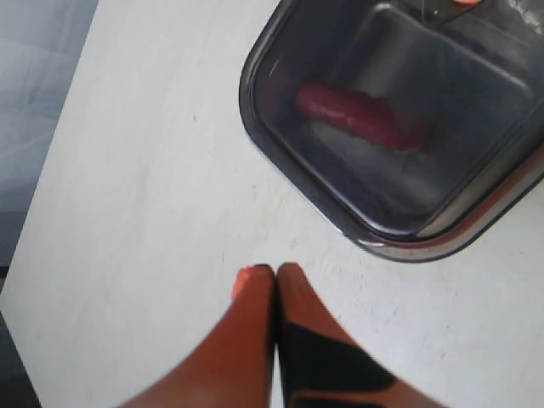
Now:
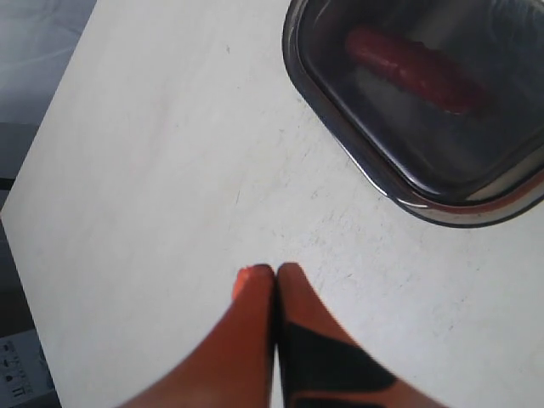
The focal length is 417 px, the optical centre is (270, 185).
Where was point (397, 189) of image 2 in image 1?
[358, 232]
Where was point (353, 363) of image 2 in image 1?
on the gripper
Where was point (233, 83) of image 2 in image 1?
[204, 147]
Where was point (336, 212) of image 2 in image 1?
[316, 257]
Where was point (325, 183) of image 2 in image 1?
[302, 230]
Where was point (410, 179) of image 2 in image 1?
[367, 222]
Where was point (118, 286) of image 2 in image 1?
[120, 361]
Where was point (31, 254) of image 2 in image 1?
[33, 340]
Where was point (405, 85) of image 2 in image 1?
[355, 132]
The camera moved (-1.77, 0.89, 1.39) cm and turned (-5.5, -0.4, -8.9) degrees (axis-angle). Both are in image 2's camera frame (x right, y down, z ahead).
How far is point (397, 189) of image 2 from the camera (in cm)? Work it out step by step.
Match in image 1: (358, 232)
Lens distortion: small
With the camera's turn undone = (358, 232) rotated by (5.5, 0.4, 8.9) degrees = (355, 205)
Disparity in x = 355 − 397 = -42 px
Pixels from centre = 355 − 270 = 85 px
Depth = (focal length × move right − pixels from centre × move ahead) / disparity = (417 × (-1.77) − 85 × 1.39) / (-42) = (-738.09 − 118.15) / (-42) = -856.24 / (-42) = 20.4 cm
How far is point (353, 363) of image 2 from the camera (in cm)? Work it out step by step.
Match in image 1: it moves with the camera, so can't triangulate
Estimated depth ≈ 7.0 cm
